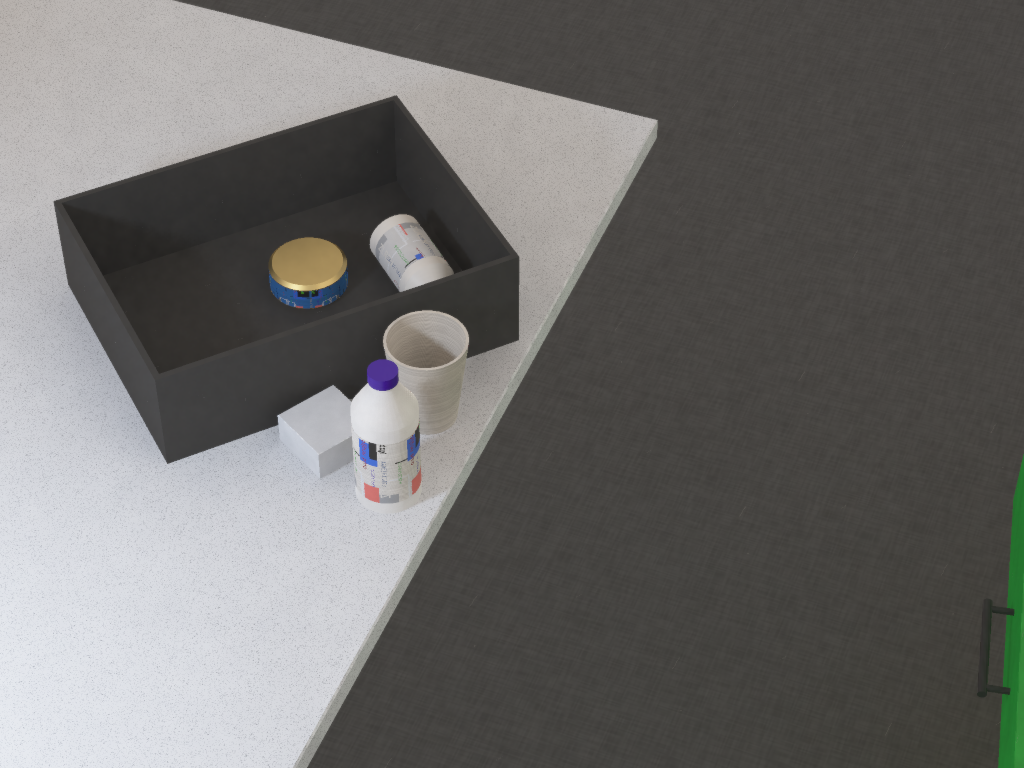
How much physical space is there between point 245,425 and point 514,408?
1.054 m

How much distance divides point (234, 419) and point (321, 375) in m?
0.099

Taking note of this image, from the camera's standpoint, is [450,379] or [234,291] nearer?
[450,379]

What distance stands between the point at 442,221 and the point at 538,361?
2.995ft

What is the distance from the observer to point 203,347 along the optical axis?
2.509 meters

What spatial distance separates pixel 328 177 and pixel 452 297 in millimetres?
299

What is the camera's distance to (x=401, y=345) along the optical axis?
7.906 feet

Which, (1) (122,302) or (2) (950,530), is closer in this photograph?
(1) (122,302)

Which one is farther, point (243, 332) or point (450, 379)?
point (243, 332)

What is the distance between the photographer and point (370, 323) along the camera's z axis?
7.870 ft

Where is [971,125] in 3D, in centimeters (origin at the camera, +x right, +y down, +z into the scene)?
(75.6, -42.6, 389.0)

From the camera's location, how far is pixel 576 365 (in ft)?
11.453

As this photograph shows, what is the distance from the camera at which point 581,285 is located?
3614 mm

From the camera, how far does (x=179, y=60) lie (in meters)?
2.865

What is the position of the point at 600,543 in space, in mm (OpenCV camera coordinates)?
(122, 219, 3246)

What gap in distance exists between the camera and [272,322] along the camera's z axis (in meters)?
2.537

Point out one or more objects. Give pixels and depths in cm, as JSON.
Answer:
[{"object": "cup", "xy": [430, 364], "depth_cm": 243.9}]

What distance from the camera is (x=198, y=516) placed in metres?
2.344
